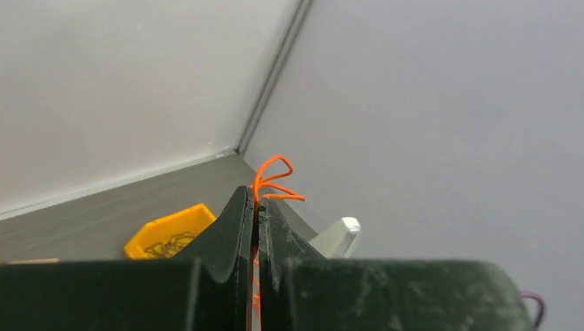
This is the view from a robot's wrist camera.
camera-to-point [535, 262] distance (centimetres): 77.4
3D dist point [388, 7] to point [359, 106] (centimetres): 22.9
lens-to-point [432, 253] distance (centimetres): 89.4
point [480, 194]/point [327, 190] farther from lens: point [327, 190]
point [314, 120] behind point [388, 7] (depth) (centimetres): 17.8
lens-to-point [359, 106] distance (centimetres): 92.4
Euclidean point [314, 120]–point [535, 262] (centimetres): 56.5
